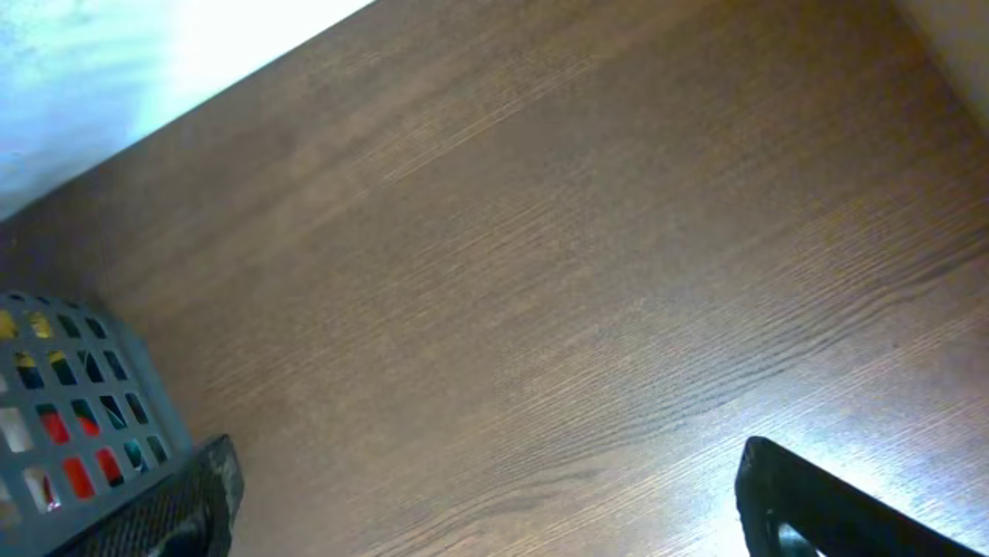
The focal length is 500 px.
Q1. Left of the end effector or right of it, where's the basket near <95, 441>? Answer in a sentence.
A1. Horizontally, the basket near <95, 441> is offset from the gripper to the left.

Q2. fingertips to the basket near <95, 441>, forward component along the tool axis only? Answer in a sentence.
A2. The gripper's remaining advance to be level with the basket near <95, 441> is 0.176 metres.

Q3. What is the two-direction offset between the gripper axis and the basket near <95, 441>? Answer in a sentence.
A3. To center the basket near <95, 441> on the tool axis, the gripper moves 0.258 metres to the left and 0.161 metres down.

